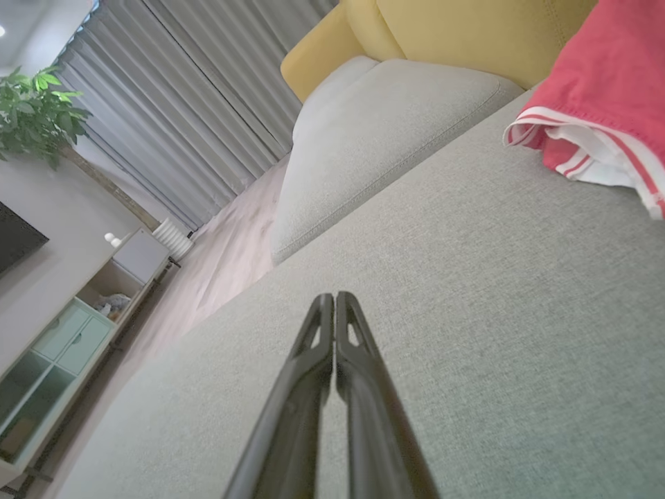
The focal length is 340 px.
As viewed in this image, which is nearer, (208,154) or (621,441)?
(621,441)

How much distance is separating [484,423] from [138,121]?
4.17 m

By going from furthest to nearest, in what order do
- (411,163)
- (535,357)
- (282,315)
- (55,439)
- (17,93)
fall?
(17,93)
(55,439)
(411,163)
(282,315)
(535,357)

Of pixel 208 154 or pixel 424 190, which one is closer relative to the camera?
pixel 424 190

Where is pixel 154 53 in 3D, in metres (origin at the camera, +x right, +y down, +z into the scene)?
(-1.655, -1.820, 3.264)

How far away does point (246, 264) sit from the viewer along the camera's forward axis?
1.91 m

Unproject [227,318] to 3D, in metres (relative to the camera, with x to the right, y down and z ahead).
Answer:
(-0.145, 0.096, 0.466)

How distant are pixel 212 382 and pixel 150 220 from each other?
134.68 inches

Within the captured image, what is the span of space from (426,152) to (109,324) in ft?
7.86

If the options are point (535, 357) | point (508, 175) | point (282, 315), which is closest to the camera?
point (535, 357)

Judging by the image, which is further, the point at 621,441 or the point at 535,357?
the point at 535,357

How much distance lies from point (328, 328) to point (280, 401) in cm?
2.4

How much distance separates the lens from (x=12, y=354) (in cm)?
194.3

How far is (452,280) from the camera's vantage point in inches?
9.30

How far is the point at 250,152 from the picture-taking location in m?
3.73

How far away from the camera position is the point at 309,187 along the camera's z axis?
735 millimetres

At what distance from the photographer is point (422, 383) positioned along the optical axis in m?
0.20

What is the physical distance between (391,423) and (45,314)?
9.657ft

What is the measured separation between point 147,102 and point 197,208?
3.773ft

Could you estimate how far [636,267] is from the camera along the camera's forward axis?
6.58 inches

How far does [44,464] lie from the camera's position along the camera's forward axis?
1744 mm

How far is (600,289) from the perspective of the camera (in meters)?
0.17

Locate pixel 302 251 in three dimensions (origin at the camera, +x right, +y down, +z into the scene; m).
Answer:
(-0.041, 0.003, 0.468)
